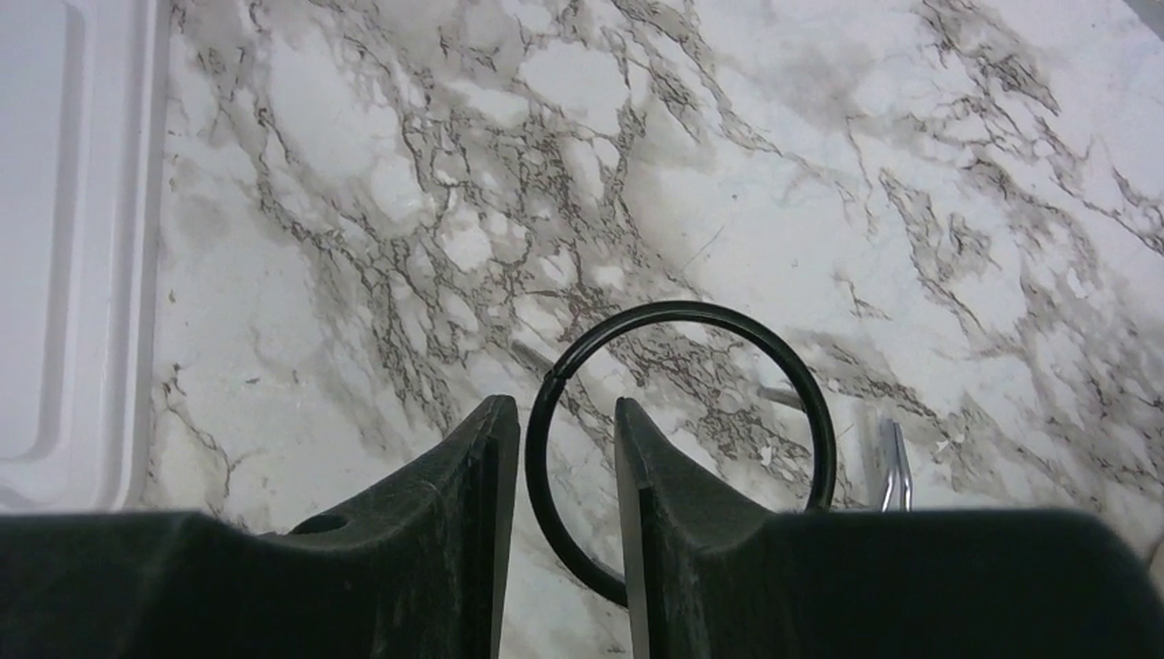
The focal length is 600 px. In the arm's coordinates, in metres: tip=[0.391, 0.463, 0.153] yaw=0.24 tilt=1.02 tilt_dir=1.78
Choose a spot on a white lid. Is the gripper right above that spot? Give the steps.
White lid: at (83, 47)
Where the gripper would land: (561, 414)
Offset right in the image ~ -0.221 m
Offset up in the image ~ 0.169 m
Image right, in the arm's axes = (cos(yaw), sin(yaw)) = (cos(0.24), sin(0.24)) = (0.971, 0.238)
Image up, in the arm's axes = (-sin(yaw), cos(yaw)) = (-0.238, 0.971)
Move = offset right * image right + offset up * image up = -0.221 * (0.971, 0.238) + 0.169 * (-0.238, 0.971) = (-0.255, 0.112) m
Goal = tip + move = (0.391, 0.463) + (-0.255, 0.112) = (0.136, 0.575) m
Distance to move = sqrt((-0.255)**2 + 0.112**2) = 0.279 m
Lined up (within 0.02 m)? 0.279 >= 0.02, so no
